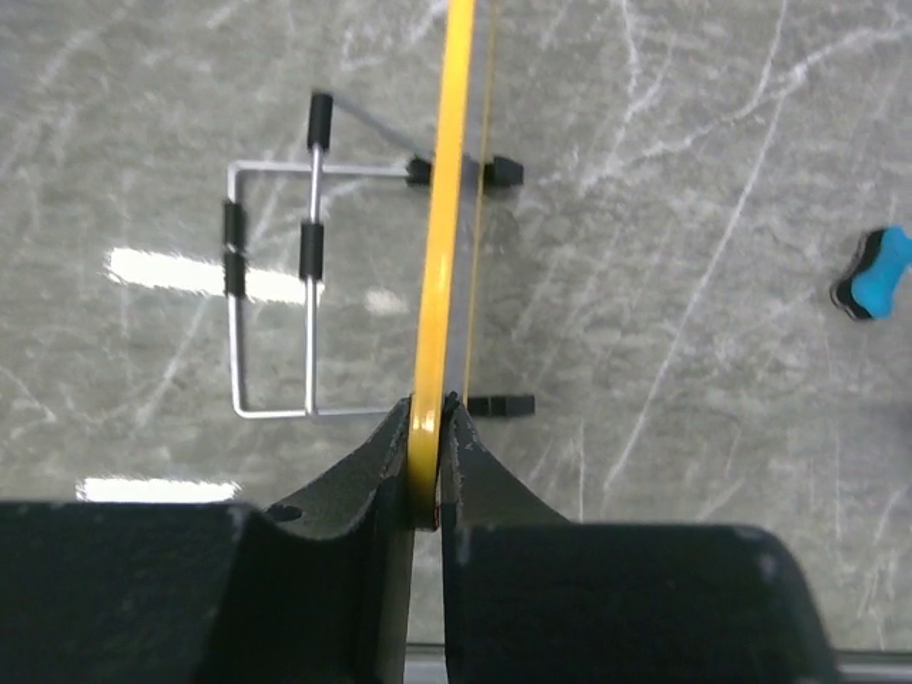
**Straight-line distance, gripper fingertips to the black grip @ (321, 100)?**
I'd put it at 232 mm.

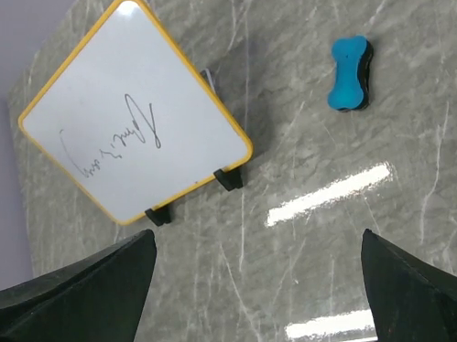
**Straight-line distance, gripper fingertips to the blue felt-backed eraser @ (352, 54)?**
I'd put it at 273 mm.

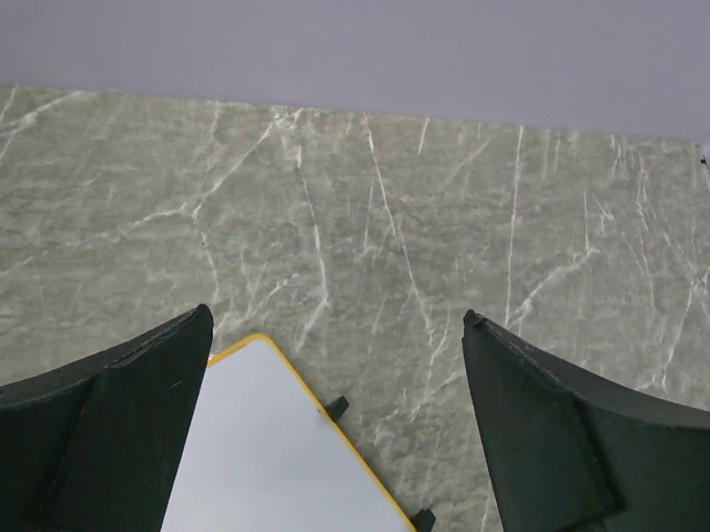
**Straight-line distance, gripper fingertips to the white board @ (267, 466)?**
I'd put it at 323 mm.

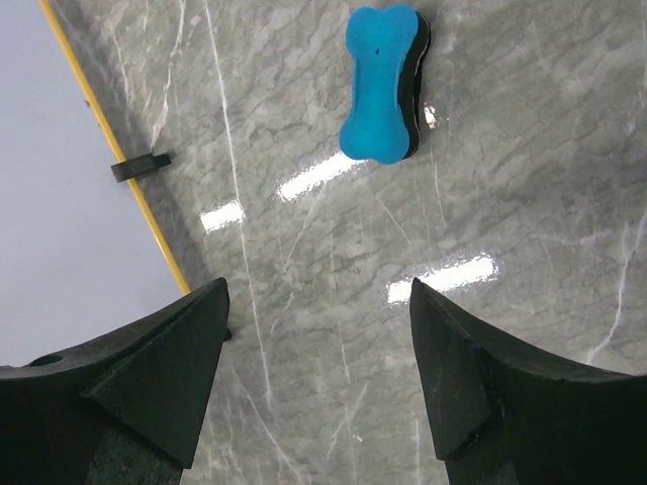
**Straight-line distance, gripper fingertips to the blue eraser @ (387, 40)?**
I'd put it at 121 mm.

